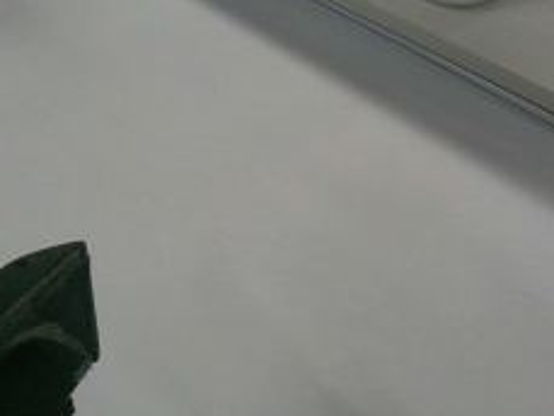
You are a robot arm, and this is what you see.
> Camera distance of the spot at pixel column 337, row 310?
About 18.3 cm.
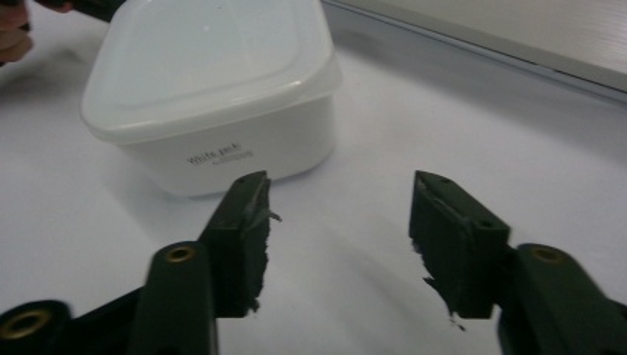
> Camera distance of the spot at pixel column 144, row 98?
About 13.7 cm.
